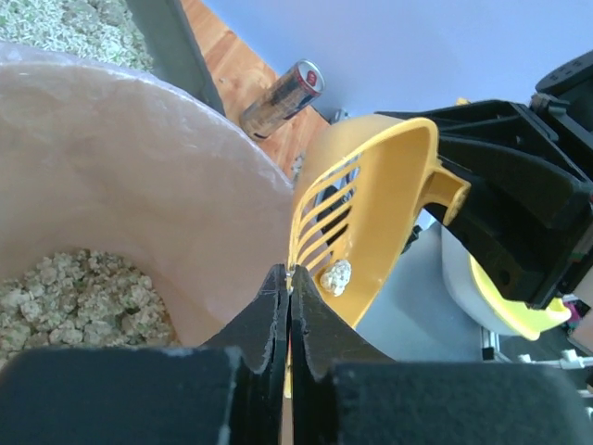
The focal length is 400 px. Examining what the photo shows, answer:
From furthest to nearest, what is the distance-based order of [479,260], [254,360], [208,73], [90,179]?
[208,73] → [90,179] → [479,260] → [254,360]

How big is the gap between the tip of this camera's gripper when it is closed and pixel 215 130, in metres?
0.114

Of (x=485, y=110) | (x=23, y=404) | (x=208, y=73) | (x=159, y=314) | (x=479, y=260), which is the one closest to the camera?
(x=23, y=404)

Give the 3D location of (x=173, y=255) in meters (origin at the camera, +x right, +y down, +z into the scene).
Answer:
(-0.095, 0.025, 0.308)

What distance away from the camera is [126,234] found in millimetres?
318

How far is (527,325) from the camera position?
31.96 inches

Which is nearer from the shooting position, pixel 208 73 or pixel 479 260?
pixel 479 260

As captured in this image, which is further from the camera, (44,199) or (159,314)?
(159,314)

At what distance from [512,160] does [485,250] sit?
0.160ft

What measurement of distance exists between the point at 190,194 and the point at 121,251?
115 millimetres

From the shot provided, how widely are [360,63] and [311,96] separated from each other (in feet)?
0.813

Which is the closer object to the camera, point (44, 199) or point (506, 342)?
point (44, 199)

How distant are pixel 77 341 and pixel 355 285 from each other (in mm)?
238

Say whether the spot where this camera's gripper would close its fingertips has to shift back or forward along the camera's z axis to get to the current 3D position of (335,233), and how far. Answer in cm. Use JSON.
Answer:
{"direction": "forward", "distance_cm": 4.1}

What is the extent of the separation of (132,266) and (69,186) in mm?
100

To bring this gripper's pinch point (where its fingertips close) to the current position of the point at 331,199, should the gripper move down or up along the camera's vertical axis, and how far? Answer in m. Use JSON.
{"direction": "up", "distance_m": 0.028}

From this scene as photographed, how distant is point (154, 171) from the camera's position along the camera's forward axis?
0.249m

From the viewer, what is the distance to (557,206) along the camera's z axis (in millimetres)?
169

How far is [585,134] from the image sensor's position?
19.2 centimetres

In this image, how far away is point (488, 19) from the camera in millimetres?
623

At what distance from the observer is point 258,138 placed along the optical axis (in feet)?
1.997

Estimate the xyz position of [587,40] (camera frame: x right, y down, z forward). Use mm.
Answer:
(446, -279, 613)

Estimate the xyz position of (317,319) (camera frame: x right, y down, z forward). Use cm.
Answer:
(0.5, 2.2, 9.3)

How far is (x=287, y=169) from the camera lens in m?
0.641

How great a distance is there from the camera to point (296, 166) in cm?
65.8

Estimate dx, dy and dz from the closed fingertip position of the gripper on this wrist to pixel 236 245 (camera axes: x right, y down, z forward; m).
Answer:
(-0.039, -0.003, 0.129)

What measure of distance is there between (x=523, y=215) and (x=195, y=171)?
0.184 meters
